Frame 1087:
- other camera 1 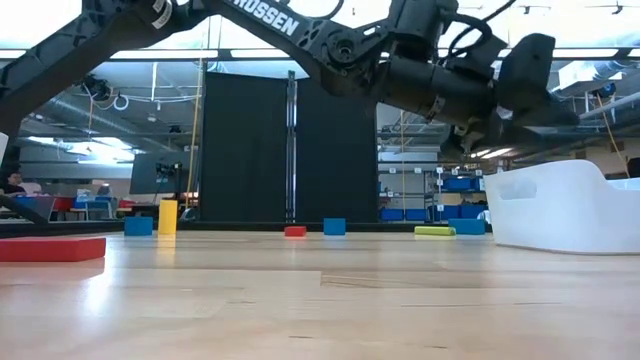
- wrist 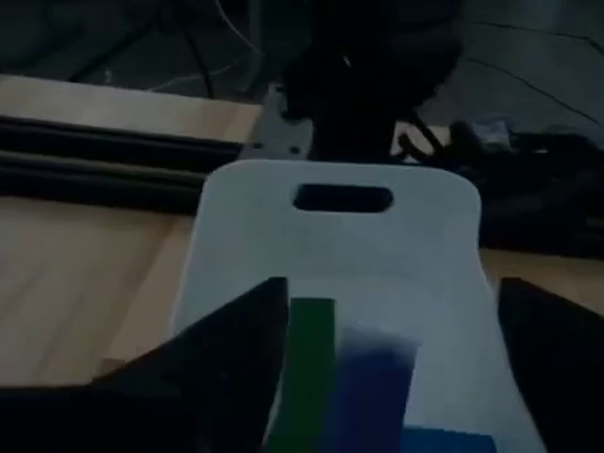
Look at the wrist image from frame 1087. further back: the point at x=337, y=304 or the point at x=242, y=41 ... the point at x=242, y=41
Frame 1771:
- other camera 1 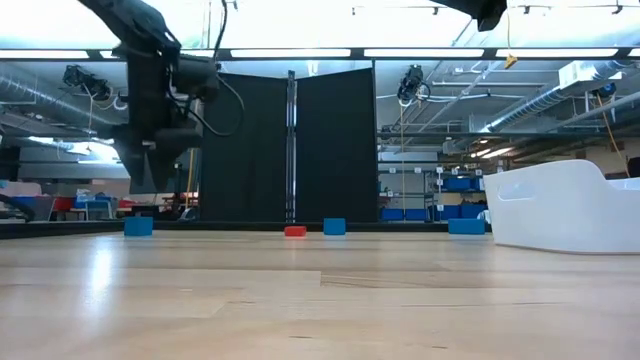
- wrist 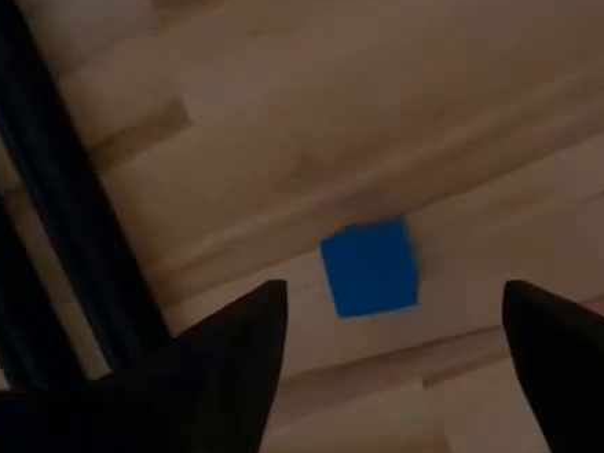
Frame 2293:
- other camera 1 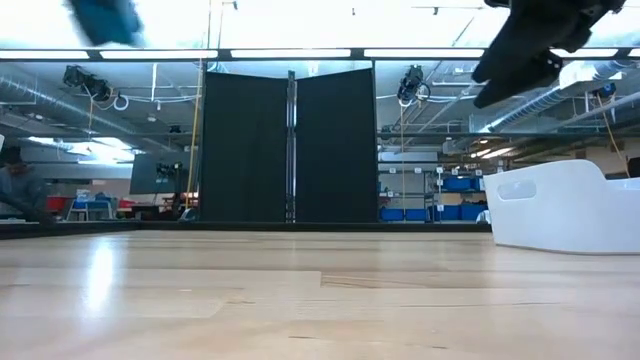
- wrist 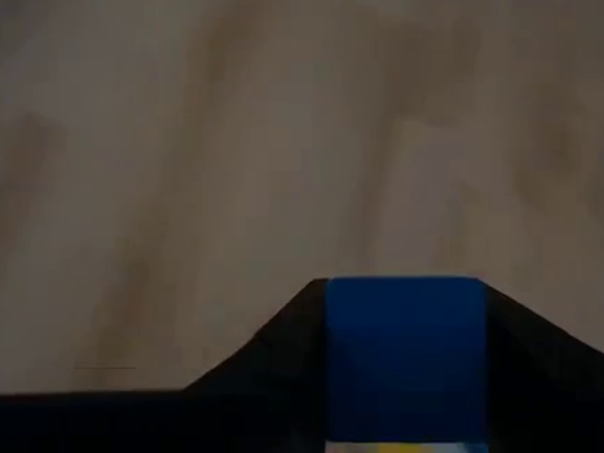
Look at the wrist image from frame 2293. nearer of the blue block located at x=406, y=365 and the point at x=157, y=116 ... the blue block located at x=406, y=365
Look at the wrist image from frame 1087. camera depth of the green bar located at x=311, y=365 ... 196 millimeters
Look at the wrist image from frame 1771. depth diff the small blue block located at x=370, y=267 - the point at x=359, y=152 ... -26 millimeters
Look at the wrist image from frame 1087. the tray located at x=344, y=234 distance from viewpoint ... 218 millimeters
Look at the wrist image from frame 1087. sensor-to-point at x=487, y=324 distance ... 198 millimeters
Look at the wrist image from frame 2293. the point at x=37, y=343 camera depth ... 266 millimeters
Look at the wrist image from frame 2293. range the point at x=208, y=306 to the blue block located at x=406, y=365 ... 216 millimeters
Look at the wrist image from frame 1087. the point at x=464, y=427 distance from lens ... 183 millimeters
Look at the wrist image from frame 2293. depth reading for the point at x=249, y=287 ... 281 millimeters
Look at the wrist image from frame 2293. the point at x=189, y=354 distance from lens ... 271 millimeters
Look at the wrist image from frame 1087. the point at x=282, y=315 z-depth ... 99 millimeters
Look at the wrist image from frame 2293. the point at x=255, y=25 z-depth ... 321 millimeters
